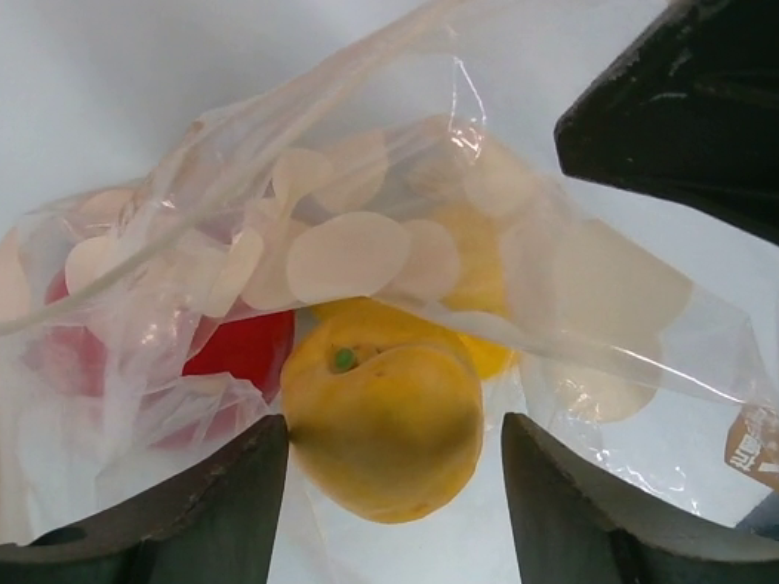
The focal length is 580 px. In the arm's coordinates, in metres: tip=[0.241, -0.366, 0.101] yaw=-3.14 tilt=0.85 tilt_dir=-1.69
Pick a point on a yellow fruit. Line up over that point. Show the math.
Yellow fruit: pixel (388, 430)
Where the gripper would land: (391, 423)
Gap right in the image ≈ -0.002 m
Gap up in the image ≈ -0.001 m
Image right, in the arm's axes = (cos(yaw), sin(yaw)) = (cos(-3.14), sin(-3.14)) = (-1.000, -0.002)
Image up, in the arm's axes = (-sin(yaw), cos(yaw)) = (0.002, -1.000)
Move = gap right · image right + gap up · image up = -0.002 · (-1.000, -0.002) + (-0.001) · (0.002, -1.000) = (0.002, 0.001) m
New position = tip + move = (0.241, -0.366) + (0.002, 0.001) = (0.243, -0.365) m
Length of the move = √(0.002² + 0.001²) = 0.002 m
Already lined up (within 0.02 m)? 0.002 < 0.02, so yes
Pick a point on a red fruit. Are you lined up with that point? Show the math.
Red fruit: pixel (240, 349)
Where the gripper would land: (391, 423)
Gap right in the image ≈ -0.043 m
Gap up in the image ≈ 0.018 m
Image right, in the arm's axes = (cos(yaw), sin(yaw)) = (cos(-3.14), sin(-3.14)) = (-1.000, -0.002)
Image up, in the arm's axes = (-sin(yaw), cos(yaw)) = (0.002, -1.000)
Move = gap right · image right + gap up · image up = -0.043 · (-1.000, -0.002) + 0.018 · (0.002, -1.000) = (0.043, -0.018) m
New position = tip + move = (0.241, -0.366) + (0.043, -0.018) = (0.284, -0.384) m
Length of the move = √(0.043² + (-0.018)²) = 0.047 m
Lined up (within 0.02 m)? 0.047 ≥ 0.02, so no
